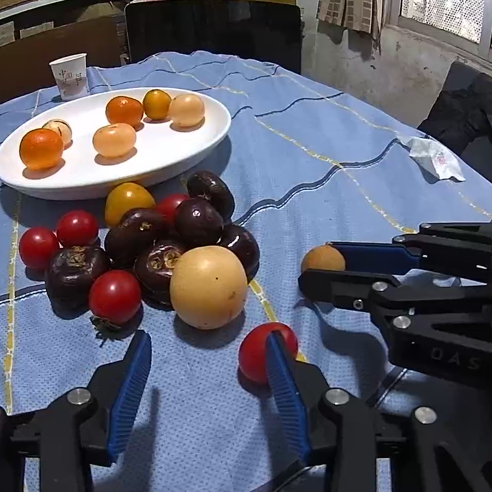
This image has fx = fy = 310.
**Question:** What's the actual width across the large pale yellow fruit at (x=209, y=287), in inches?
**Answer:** 1.5 inches

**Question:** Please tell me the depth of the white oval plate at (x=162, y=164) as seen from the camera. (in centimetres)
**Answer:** 22.1 centimetres

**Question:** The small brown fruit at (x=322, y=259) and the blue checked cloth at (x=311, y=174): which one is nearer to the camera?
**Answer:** the small brown fruit

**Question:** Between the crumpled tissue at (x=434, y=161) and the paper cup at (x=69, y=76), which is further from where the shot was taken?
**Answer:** the paper cup

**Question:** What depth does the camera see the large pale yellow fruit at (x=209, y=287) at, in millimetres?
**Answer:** 144 millimetres

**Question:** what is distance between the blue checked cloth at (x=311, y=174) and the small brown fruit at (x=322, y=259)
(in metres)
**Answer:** 0.145 metres

